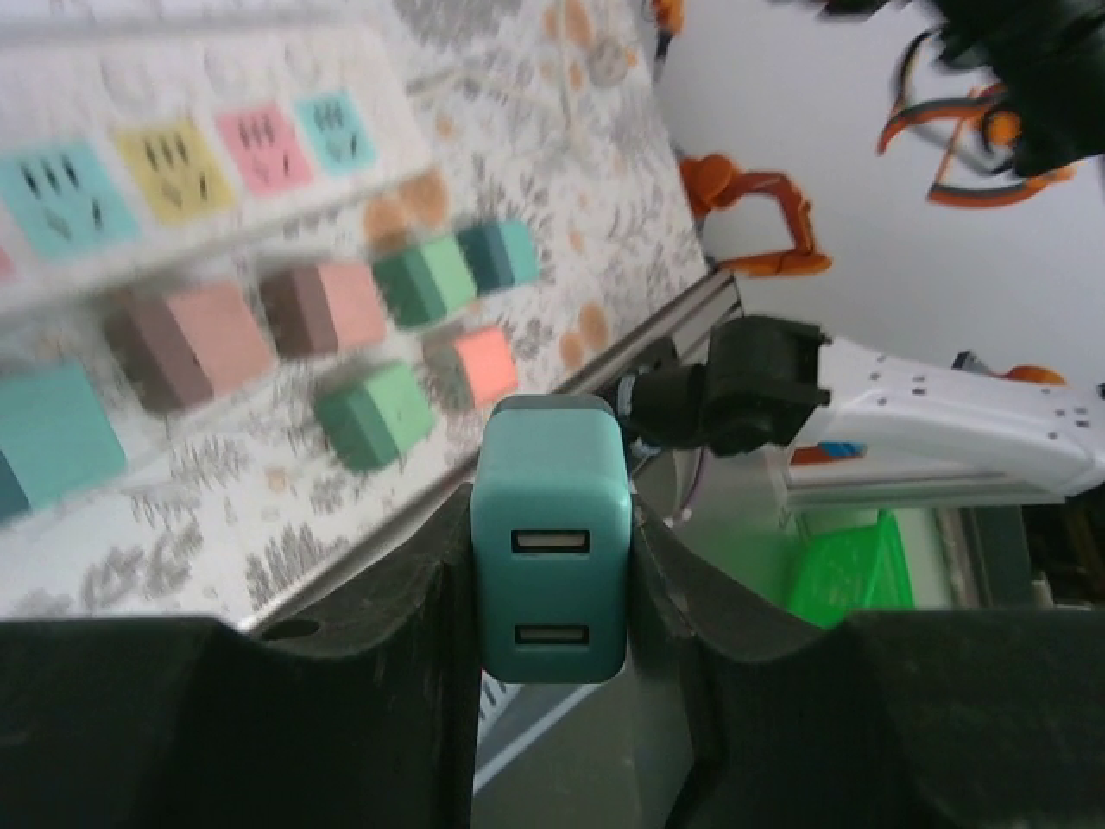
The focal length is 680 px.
Please compare the teal USB plug and the white power strip at (163, 145) and say which is nearer to the camera.
The closer one is the teal USB plug.
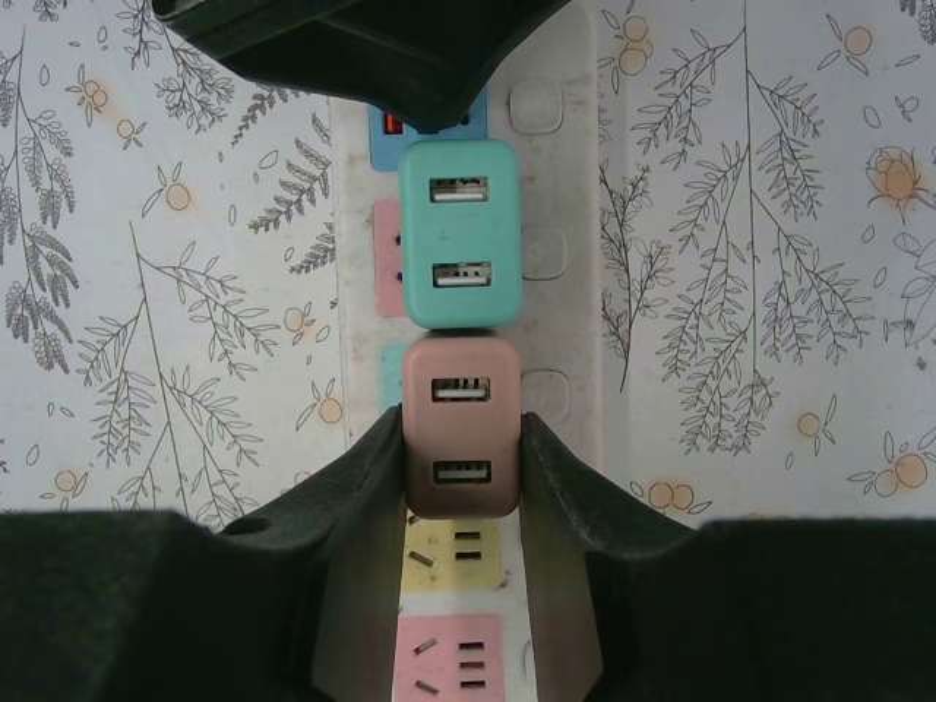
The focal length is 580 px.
Please compare the power strip at (544, 88) and the plug at (459, 186) and say which is nearer to the camera.
The closer one is the plug.
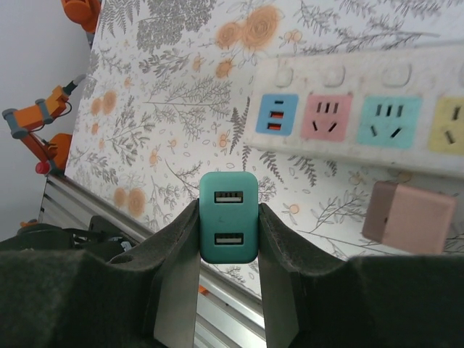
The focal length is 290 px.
Please compare the teal plug and the power strip and say which is nearer to the camera.
The closer one is the teal plug.
